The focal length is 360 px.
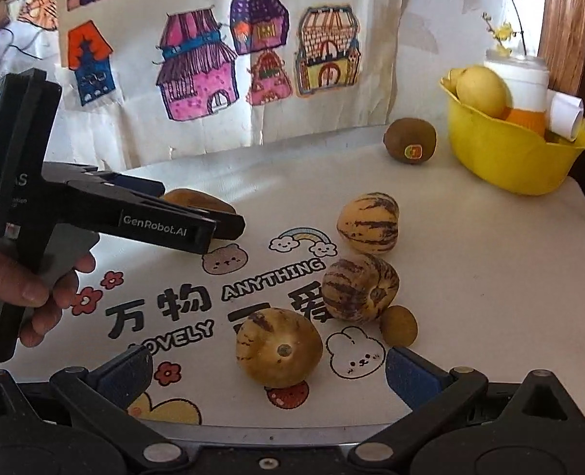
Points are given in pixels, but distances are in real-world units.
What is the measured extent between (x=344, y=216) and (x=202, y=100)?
18.1cm

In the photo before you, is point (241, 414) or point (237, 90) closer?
point (241, 414)

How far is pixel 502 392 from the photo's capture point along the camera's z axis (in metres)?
0.07

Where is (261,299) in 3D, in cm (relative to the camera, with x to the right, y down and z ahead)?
(-2.4, 4.7, 27.1)

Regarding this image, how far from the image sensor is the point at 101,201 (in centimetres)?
16.5

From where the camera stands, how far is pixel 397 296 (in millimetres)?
273

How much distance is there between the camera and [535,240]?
321 mm

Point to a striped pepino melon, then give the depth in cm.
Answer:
(277, 346), 19.7 cm

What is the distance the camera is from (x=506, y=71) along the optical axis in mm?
315

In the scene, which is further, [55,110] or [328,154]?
[328,154]

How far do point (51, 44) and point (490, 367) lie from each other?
448 millimetres

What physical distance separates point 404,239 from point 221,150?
0.671 ft

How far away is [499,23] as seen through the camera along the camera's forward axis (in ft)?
1.19

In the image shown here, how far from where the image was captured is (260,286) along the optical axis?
280 mm

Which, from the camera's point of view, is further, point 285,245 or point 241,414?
point 285,245

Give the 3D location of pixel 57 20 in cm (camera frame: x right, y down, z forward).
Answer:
(-19.4, -19.1, 21.7)

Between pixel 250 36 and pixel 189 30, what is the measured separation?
2.32 inches

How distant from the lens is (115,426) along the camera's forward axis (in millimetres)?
57
